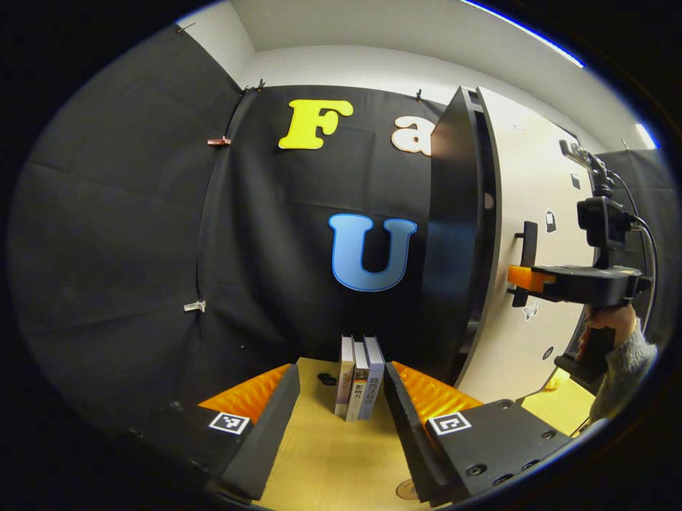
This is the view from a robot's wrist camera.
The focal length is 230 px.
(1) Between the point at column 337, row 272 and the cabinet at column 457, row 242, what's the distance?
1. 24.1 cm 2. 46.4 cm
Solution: 2. 46.4 cm
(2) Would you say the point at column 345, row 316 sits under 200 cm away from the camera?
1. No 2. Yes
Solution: 2. Yes
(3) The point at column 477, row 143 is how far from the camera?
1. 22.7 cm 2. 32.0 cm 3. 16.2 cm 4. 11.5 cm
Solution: 2. 32.0 cm
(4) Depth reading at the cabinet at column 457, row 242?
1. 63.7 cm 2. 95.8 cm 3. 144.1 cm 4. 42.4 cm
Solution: 4. 42.4 cm
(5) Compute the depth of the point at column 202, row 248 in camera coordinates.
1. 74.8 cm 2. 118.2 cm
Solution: 1. 74.8 cm
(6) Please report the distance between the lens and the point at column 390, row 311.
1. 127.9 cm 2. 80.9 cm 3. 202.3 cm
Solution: 2. 80.9 cm
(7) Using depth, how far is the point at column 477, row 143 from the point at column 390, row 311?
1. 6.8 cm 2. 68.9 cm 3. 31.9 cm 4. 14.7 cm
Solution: 2. 68.9 cm
